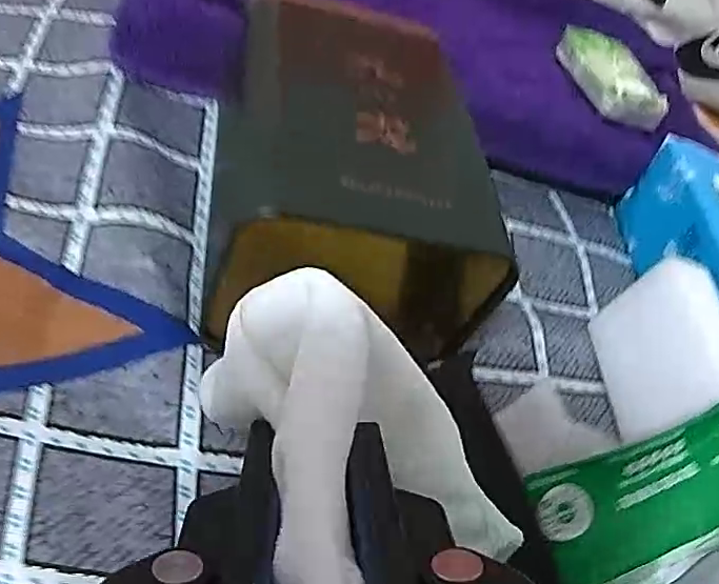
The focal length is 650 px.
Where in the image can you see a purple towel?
(425, 11)

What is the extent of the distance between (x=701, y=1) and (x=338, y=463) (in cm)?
50.8

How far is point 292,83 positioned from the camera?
7.15 inches

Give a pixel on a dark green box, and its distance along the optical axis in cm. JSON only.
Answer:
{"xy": [364, 158], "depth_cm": 17.0}

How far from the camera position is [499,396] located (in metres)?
0.222

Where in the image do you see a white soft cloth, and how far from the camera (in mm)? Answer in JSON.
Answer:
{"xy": [321, 389], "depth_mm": 119}

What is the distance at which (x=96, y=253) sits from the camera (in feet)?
0.631

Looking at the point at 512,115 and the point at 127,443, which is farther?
the point at 512,115

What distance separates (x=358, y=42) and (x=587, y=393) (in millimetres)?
157

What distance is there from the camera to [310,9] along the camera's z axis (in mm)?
214

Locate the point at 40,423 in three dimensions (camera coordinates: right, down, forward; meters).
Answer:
(-0.084, 0.035, 0.154)

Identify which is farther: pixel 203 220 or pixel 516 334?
pixel 516 334

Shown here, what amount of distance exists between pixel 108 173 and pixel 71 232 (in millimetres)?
29

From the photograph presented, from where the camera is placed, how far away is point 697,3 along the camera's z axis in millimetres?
438

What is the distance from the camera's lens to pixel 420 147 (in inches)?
7.22

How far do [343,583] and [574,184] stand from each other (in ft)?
0.875

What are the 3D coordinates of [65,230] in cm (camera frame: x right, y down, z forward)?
(-9.4, -1.9, 19.2)

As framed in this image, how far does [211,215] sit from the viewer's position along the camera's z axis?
0.211 m

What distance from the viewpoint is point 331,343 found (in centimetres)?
12.4

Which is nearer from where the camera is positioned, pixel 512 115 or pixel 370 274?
pixel 370 274
